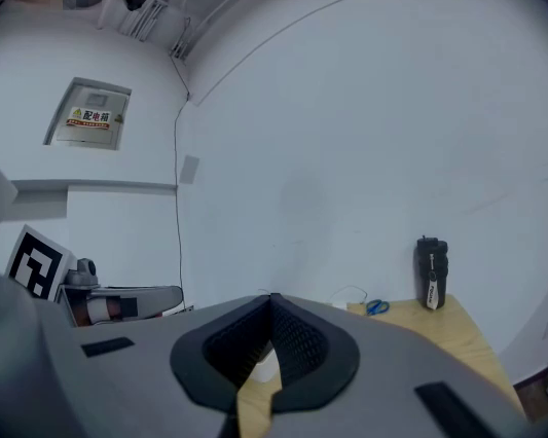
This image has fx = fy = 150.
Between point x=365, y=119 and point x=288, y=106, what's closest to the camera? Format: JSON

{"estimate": "point x=365, y=119"}

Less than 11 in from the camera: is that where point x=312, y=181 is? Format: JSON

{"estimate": false}

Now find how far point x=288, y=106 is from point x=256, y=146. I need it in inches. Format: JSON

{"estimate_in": 8.8}

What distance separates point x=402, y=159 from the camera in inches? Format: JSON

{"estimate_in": 14.8}

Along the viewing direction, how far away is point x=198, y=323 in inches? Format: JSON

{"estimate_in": 2.5}

